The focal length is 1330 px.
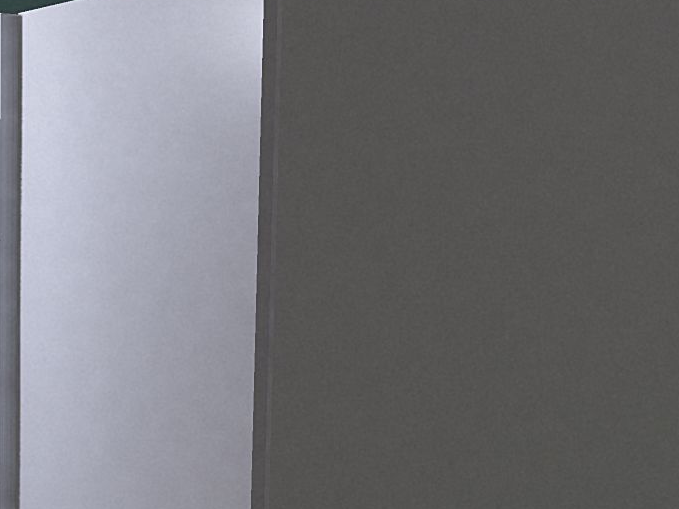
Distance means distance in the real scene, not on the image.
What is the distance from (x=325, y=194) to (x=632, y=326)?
134mm

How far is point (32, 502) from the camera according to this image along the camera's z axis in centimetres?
65.8

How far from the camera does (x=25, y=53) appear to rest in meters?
0.653

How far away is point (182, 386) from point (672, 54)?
0.210 m

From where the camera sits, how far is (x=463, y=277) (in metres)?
0.440

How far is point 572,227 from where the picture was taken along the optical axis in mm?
458

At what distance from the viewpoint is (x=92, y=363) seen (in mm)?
564

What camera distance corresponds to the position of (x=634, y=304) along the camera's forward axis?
1.557 ft

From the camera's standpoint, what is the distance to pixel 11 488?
68.7 cm

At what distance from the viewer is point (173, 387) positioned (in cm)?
47.6

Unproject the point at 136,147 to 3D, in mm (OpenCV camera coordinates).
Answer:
(-77, -41, 508)

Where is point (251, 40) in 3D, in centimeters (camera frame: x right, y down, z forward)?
(-2.7, -6.6, 40.9)

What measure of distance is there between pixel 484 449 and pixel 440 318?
50mm

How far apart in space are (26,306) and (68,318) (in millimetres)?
75

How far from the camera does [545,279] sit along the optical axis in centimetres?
45.5

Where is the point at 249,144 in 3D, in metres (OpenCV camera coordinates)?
(-0.028, -0.034, 0.412)
